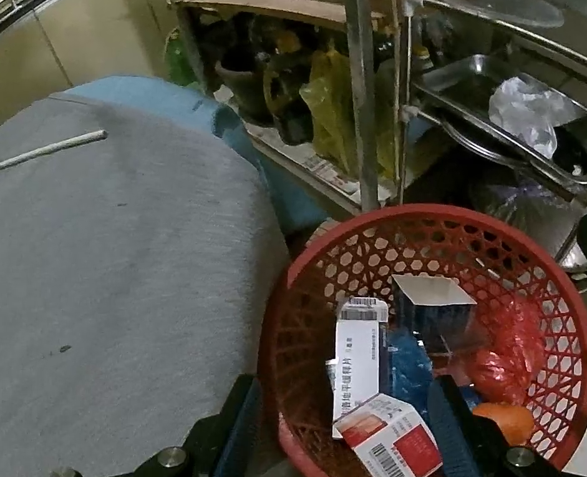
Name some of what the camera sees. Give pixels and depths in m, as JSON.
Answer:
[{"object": "red basket", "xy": [561, 295], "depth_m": 0.233}, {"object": "desk", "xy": [62, 325], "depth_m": 0.233}]

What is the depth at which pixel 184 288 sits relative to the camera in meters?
0.227

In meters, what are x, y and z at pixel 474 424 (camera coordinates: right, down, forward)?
(0.044, 0.046, 0.079)

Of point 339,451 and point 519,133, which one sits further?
point 519,133

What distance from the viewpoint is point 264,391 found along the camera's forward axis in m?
0.220

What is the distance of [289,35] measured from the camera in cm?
74.5

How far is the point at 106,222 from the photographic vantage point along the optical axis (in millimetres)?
284

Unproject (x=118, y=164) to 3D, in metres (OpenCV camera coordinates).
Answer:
(-0.166, -0.073, 0.331)

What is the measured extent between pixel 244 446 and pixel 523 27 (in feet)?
1.540

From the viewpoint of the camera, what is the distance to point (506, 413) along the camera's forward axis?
0.208 metres

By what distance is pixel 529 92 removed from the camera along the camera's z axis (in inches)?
19.06

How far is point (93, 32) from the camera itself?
1.200 metres

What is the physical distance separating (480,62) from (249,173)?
0.531m

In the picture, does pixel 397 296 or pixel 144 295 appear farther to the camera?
pixel 397 296

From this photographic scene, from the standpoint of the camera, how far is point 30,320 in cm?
24.3

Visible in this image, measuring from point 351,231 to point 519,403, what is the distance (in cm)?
18.5

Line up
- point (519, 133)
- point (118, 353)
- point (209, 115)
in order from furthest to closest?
1. point (519, 133)
2. point (209, 115)
3. point (118, 353)

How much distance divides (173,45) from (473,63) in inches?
49.64
